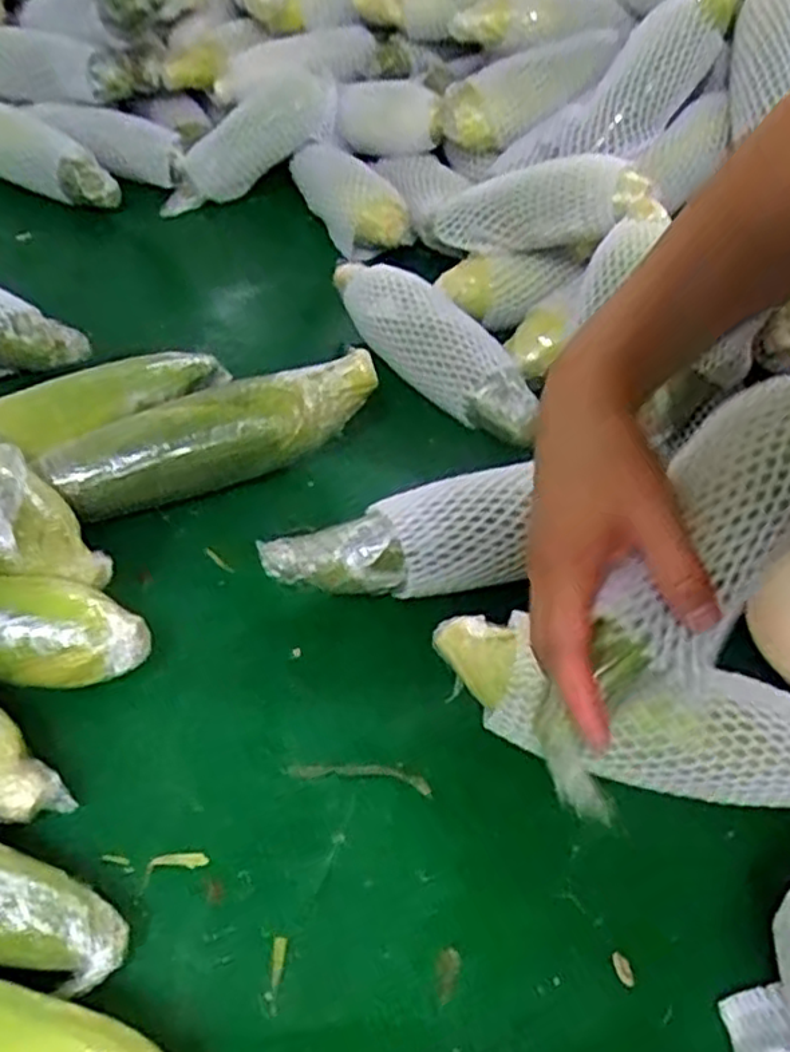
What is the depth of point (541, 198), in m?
0.712
